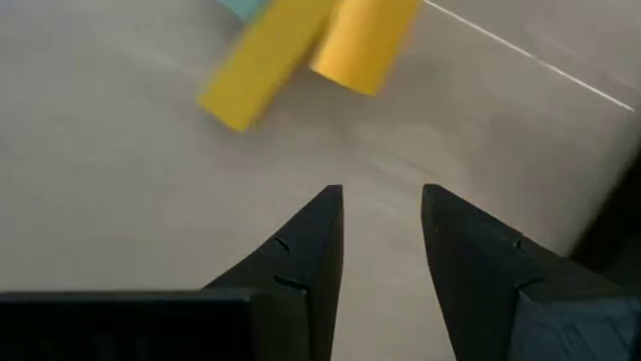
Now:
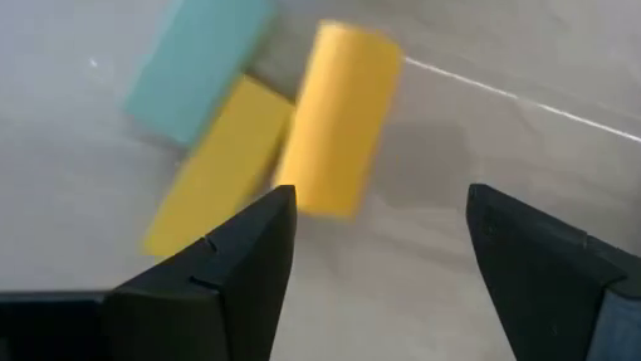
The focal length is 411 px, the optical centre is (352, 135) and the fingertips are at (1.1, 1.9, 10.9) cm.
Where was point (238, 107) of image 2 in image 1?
out of view
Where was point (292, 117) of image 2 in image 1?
[335, 6]
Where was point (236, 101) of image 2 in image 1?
out of view
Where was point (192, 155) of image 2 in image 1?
[249, 30]
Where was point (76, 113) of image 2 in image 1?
out of view
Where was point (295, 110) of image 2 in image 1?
out of view
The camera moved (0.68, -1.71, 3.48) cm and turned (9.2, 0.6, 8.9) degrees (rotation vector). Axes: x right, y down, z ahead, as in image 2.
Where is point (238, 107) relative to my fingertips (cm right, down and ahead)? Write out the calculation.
Match in image 1: out of view, so can't triangulate
Estimated depth ≈ 13.8 cm
Right of the camera = (x - centre x) · depth / focal length = (238 - 352) · 13.8 / 411 = -3.8 cm
Down from the camera = (y - centre y) · depth / focal length = (107 - 135) · 13.8 / 411 = -0.9 cm
From the fingertips = (right, down, depth) - fingertips = (-3.8, -0.9, 13.8) - (1.1, 1.9, 10.9) = (-4.9, -2.8, 2.9) cm
Between the fingers? no
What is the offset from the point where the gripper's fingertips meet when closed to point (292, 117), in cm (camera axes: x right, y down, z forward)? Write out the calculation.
Match in image 1: (335, 6)
Lens distortion: small
With the camera's turn undone = (335, 6) rotated by (-9.2, -0.6, -8.9) degrees = (317, 80)
Parallax in y = 80 - 117 = -37 px
Pixels from centre = 80 - 135 = -55 px
Depth = (focal length · move down - pixels from centre · move ahead) / parallax = (411 · (-1.71) - (-55) · 3.48) / (-37) = (-702.81 - (-191.4)) / (-37) = -511.41 / (-37) = 13.8 cm
Right of the camera = (x - centre x) · depth / focal length = (292 - 352) · 13.8 / 411 = -2.0 cm
Down from the camera = (y - centre y) · depth / focal length = (117 - 135) · 13.8 / 411 = -0.6 cm
From the fingertips = (right, down, depth) - fingertips = (-2.0, -0.6, 13.8) - (1.1, 1.9, 10.9) = (-3.1, -2.5, 2.9) cm
Between the fingers? no
